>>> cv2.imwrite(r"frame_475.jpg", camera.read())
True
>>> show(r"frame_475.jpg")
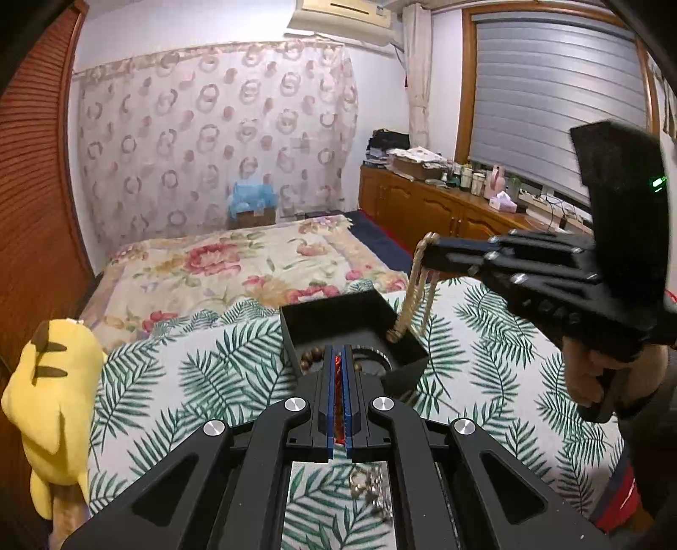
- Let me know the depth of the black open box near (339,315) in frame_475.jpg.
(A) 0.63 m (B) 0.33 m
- B
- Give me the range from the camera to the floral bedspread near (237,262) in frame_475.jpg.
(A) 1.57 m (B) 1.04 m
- B
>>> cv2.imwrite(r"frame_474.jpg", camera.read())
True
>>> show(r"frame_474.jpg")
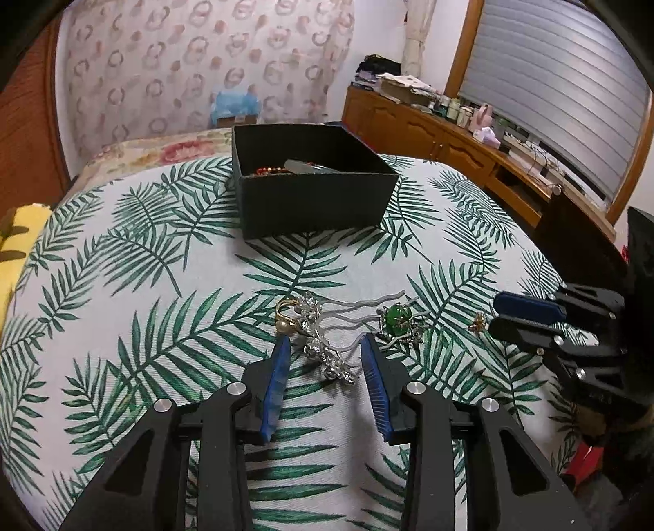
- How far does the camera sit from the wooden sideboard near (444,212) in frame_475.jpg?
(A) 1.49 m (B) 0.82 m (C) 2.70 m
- A
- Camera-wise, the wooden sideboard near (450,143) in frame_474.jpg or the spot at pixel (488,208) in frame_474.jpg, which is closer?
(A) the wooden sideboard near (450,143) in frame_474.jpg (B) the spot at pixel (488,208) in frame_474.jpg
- B
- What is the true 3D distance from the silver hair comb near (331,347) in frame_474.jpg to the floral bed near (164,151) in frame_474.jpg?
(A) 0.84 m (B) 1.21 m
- B
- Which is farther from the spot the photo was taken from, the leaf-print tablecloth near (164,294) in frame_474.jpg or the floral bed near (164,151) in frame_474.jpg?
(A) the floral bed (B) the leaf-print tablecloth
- A
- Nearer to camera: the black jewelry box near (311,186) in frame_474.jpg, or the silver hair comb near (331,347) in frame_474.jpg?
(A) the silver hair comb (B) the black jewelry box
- A
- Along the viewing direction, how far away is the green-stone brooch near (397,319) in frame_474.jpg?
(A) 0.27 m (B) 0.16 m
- B
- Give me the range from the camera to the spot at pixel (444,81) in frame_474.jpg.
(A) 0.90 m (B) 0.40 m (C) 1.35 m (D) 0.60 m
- C
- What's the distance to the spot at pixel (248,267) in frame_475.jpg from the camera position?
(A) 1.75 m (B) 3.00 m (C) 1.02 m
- C
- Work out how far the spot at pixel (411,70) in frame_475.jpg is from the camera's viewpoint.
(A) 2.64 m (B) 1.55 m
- B
